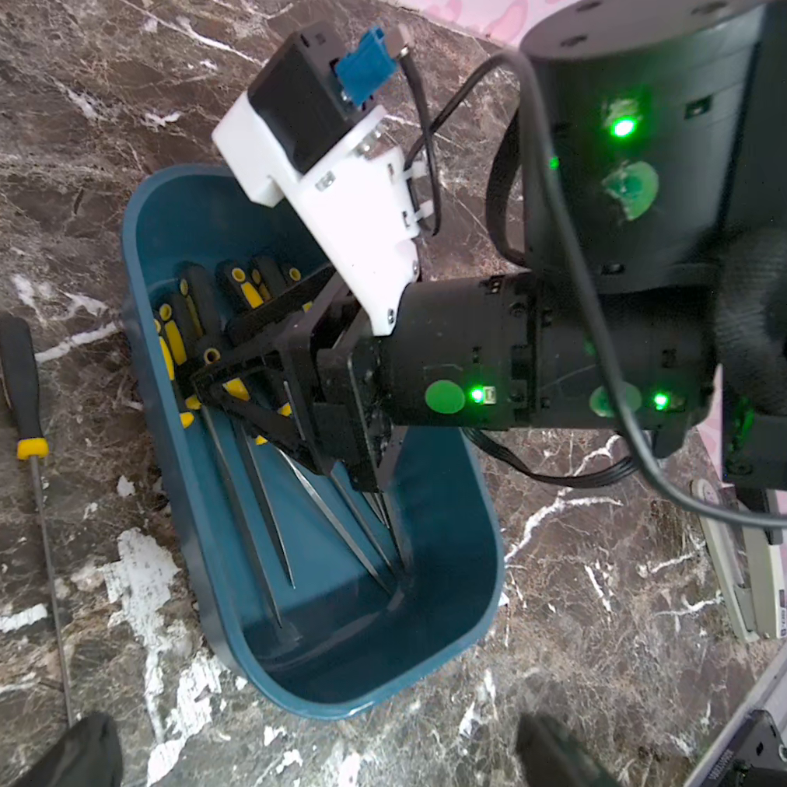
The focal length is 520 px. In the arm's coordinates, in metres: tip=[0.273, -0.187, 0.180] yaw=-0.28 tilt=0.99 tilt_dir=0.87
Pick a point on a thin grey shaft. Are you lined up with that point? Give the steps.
Thin grey shaft: pixel (35, 470)
Going straight down, the gripper lands at: (112, 710)
Error right in the image ≈ -0.049 m
Error up in the image ≈ 0.093 m
Image right, in the arm's axes = (cos(yaw), sin(yaw)) = (cos(-0.28), sin(-0.28)) = (0.961, -0.276)
Image up, in the arm's axes = (-sin(yaw), cos(yaw)) = (0.276, 0.961)
Move = error right × image right + error up × image up = -0.049 × (0.961, -0.276) + 0.093 × (0.276, 0.961) = (-0.021, 0.103) m
Goal = tip + move = (0.273, -0.187) + (-0.021, 0.103) = (0.252, -0.084) m
Distance to move = √((-0.021)² + 0.103²) = 0.105 m
Lined up (within 0.02 m)? 0.105 ≥ 0.02, so no
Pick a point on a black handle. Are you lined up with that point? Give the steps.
Black handle: pixel (15, 337)
Going straight down, the gripper lands at: (112, 710)
Error right in the image ≈ -0.068 m
Error up in the image ≈ 0.145 m
Image right, in the arm's axes = (cos(yaw), sin(yaw)) = (cos(-0.28), sin(-0.28)) = (0.961, -0.276)
Image up, in the arm's axes = (-sin(yaw), cos(yaw)) = (0.276, 0.961)
Move = error right × image right + error up × image up = -0.068 × (0.961, -0.276) + 0.145 × (0.276, 0.961) = (-0.025, 0.158) m
Goal = tip + move = (0.273, -0.187) + (-0.025, 0.158) = (0.248, -0.029) m
Distance to move = √((-0.025)² + 0.158²) = 0.160 m
Lined up (within 0.02 m)? 0.160 ≥ 0.02, so no
